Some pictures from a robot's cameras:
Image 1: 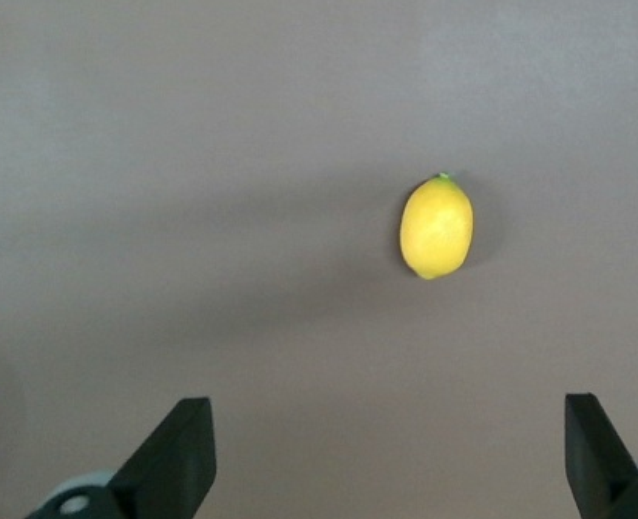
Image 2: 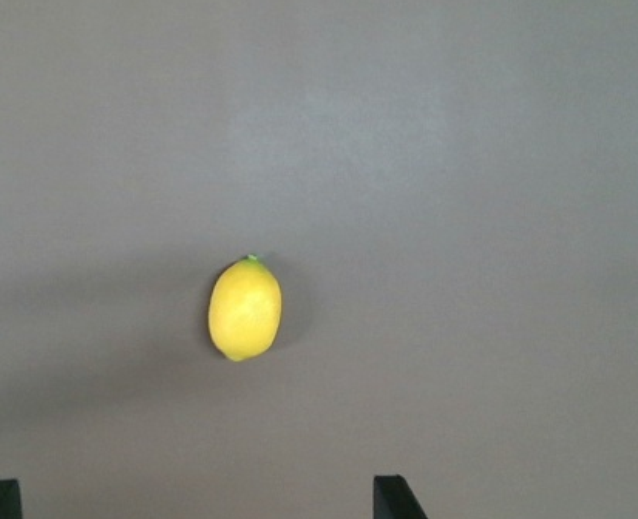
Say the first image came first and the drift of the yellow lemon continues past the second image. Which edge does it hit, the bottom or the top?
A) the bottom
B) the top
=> A
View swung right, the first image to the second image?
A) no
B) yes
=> B
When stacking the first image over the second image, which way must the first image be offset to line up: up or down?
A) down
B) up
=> A
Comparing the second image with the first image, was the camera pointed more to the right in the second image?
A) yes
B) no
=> A
